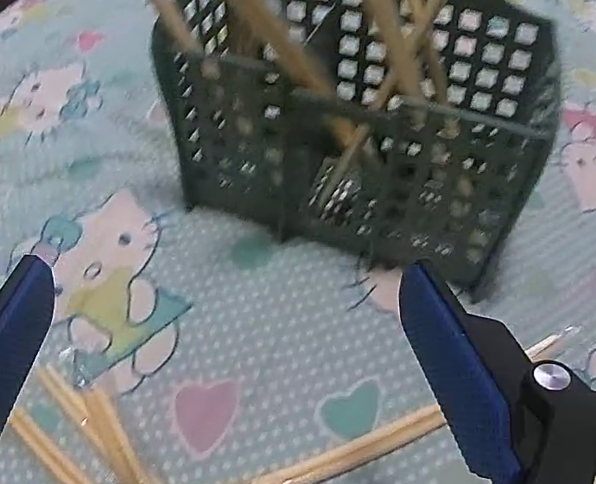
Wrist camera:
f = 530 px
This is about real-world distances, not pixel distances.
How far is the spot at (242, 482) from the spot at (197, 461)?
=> 21 mm
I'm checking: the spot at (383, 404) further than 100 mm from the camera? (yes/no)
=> yes
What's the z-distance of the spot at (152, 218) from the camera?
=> 292 mm
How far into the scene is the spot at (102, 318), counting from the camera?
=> 249 mm
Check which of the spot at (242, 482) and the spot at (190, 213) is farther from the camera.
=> the spot at (190, 213)
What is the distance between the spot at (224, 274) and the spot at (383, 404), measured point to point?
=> 104 mm
